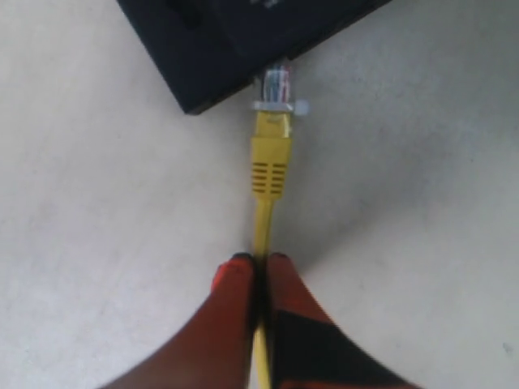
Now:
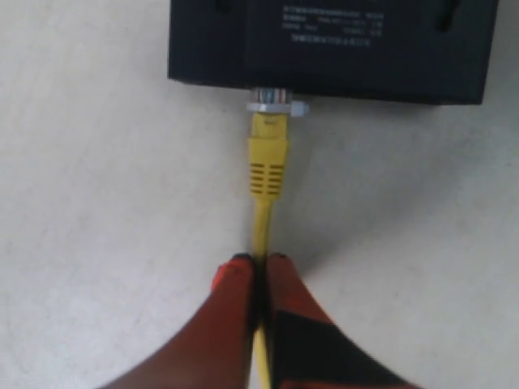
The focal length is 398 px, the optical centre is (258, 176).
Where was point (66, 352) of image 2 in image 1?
[27, 344]
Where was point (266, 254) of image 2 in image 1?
on the gripper
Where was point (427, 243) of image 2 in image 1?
[393, 235]
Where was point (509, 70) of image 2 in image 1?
[476, 66]
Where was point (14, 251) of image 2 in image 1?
out of view
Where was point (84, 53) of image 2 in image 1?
[45, 34]
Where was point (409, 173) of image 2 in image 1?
[377, 165]
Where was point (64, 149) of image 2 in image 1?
[23, 135]
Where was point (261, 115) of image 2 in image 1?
moved
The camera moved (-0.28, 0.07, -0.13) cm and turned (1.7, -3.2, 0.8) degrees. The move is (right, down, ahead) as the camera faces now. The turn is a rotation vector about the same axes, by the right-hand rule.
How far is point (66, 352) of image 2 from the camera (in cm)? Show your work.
Match in image 1: (27, 344)
Lens distortion: small
Without the rotation = (27, 344) rotated by (-1.7, 3.2, -0.8) degrees = (55, 356)
Shift in x = 55 - 66 = -11 px
Pixels from centre = 55 - 258 = -203 px
Depth = (focal length · move right - pixels from centre · move ahead) / shift = (398 · (-0.28) - (-203) · (-0.13)) / (-11) = (-111.44 - 26.39) / (-11) = -137.83 / (-11) = 12.5 cm
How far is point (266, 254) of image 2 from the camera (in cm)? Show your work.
Match in image 1: it moves with the camera, so can't triangulate
Estimated depth ≈ 11.6 cm
